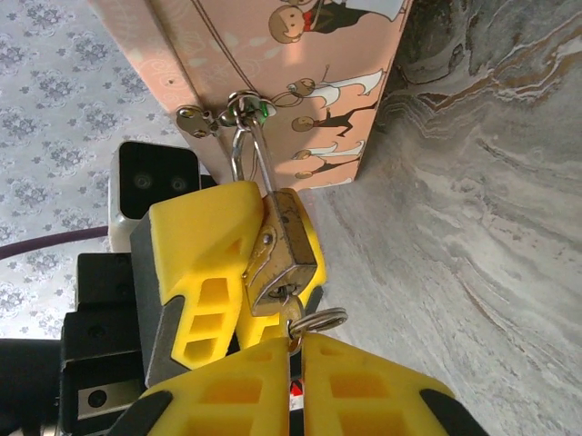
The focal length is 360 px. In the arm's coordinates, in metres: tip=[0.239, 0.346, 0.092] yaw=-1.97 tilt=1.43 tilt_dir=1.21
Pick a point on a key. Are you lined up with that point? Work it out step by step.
Key: pixel (296, 338)
Spot straight below the gripper: (544, 318)
Offset right in the image ≈ -0.001 m
Offset up in the image ≈ 0.004 m
Image right, in the arm's axes = (cos(yaw), sin(yaw)) = (cos(-1.97), sin(-1.97)) = (-0.389, -0.921)
Image up, in the arm's axes = (-sin(yaw), cos(yaw)) = (0.921, -0.389)
Move = offset right × image right + offset up × image up = -0.001 × (-0.389, -0.921) + 0.004 × (0.921, -0.389) = (0.004, -0.001) m
Target = tip + move = (0.239, 0.346) + (0.004, -0.001) = (0.243, 0.345) m
Distance to move = √(0.004² + (-0.001)²) = 0.004 m
Lined up (within 0.02 m)? 0.004 < 0.02, so yes
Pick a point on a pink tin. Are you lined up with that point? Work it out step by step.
Pink tin: pixel (274, 54)
Spot straight below the gripper: (544, 318)
Offset right in the image ≈ -0.054 m
Offset up in the image ≈ 0.069 m
Image right, in the arm's axes = (cos(yaw), sin(yaw)) = (cos(-1.97), sin(-1.97)) = (-0.389, -0.921)
Image up, in the arm's axes = (-sin(yaw), cos(yaw)) = (0.921, -0.389)
Move = offset right × image right + offset up × image up = -0.054 × (-0.389, -0.921) + 0.069 × (0.921, -0.389) = (0.085, 0.023) m
Target = tip + move = (0.239, 0.346) + (0.085, 0.023) = (0.324, 0.369) m
Distance to move = √(0.085² + 0.023²) = 0.088 m
Lined up (within 0.02 m)? 0.088 ≥ 0.02, so no
